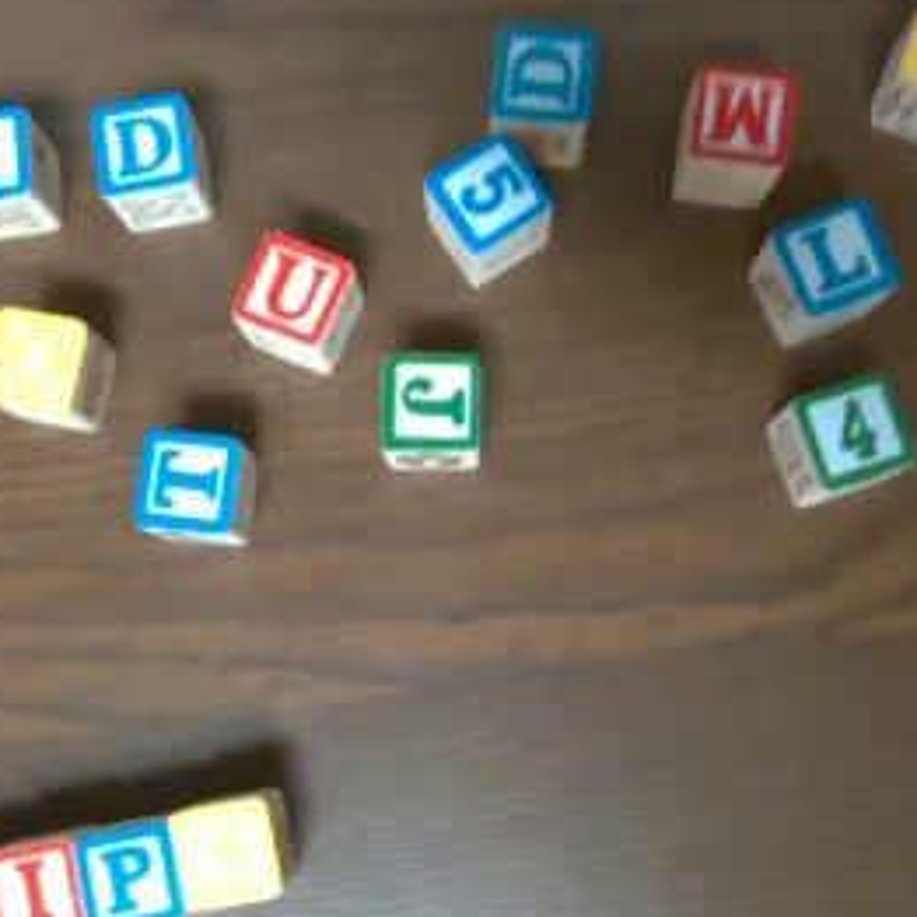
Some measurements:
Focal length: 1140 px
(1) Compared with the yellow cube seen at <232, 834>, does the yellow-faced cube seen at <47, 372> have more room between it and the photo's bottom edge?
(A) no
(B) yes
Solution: B
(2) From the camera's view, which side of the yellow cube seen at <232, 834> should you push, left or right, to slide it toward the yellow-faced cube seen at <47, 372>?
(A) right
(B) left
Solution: A
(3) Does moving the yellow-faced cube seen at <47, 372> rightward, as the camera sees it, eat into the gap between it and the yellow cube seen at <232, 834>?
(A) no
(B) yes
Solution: B
